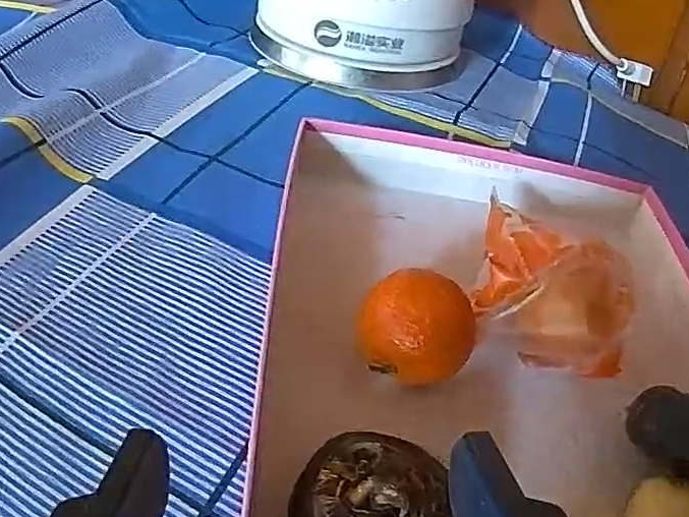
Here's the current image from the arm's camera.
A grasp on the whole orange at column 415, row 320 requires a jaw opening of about four centimetres.
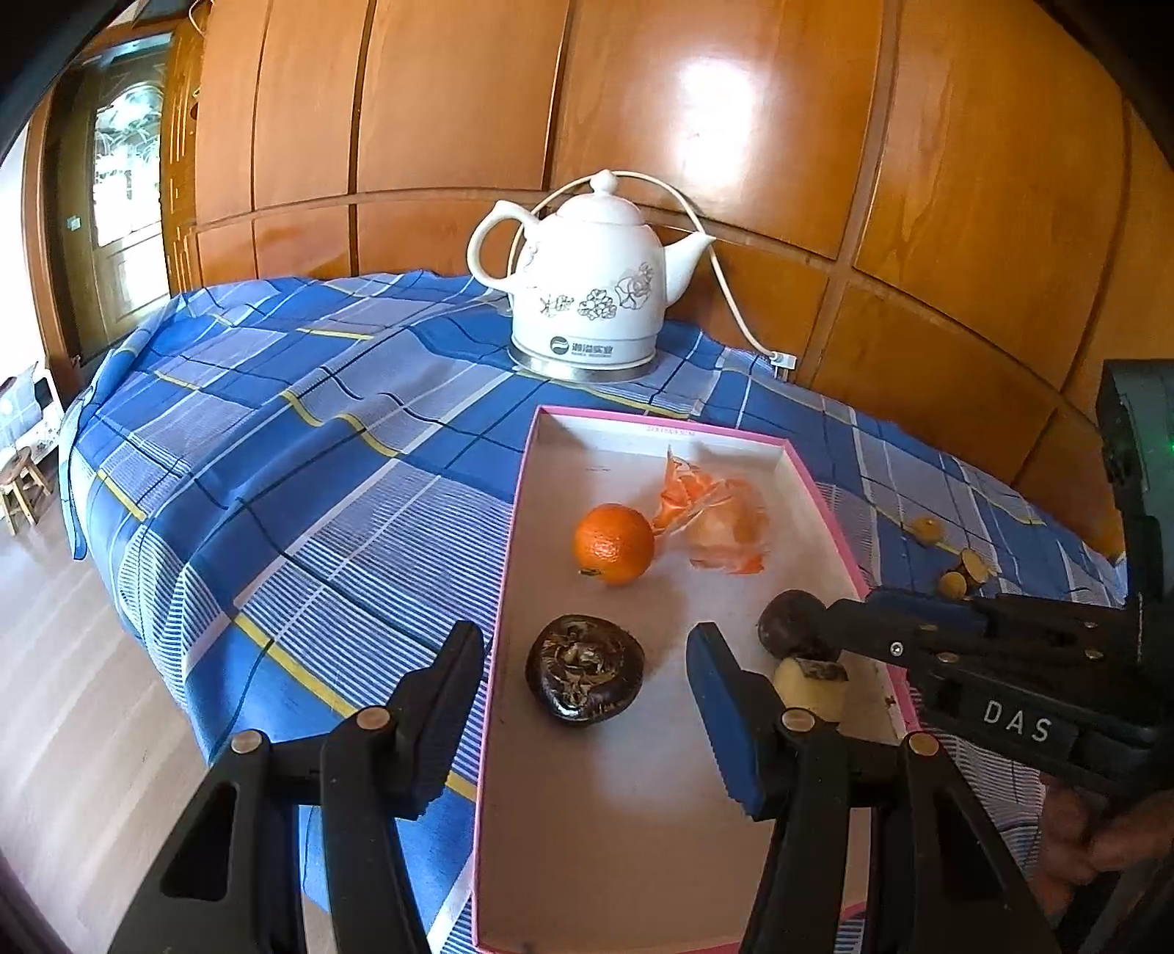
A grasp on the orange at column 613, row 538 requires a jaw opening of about four centimetres.
